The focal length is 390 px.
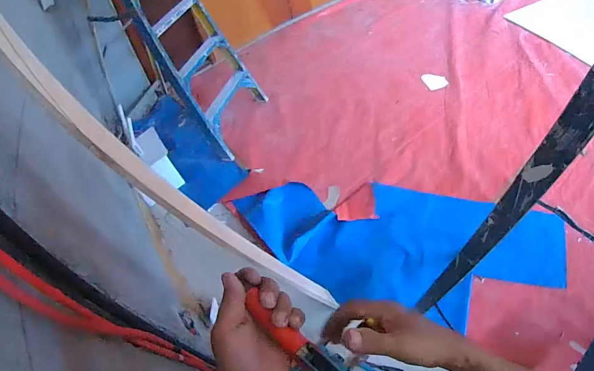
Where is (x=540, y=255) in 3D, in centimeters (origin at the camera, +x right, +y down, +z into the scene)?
(105.2, 33.6, 143.2)

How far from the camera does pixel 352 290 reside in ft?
4.974

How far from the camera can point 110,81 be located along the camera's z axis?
2.265 m

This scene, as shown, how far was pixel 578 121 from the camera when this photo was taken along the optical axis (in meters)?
0.290

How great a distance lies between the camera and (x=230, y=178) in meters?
2.178

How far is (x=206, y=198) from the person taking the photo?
2.111m

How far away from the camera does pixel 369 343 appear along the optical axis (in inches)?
13.67

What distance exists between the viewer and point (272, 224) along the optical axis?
6.195 ft

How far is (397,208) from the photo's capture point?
1.777 m

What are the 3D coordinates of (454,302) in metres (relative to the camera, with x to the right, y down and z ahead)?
(0.627, 0.498, 1.442)

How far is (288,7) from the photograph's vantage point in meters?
3.165

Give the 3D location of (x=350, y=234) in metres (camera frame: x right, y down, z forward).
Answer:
(0.245, 0.226, 1.772)
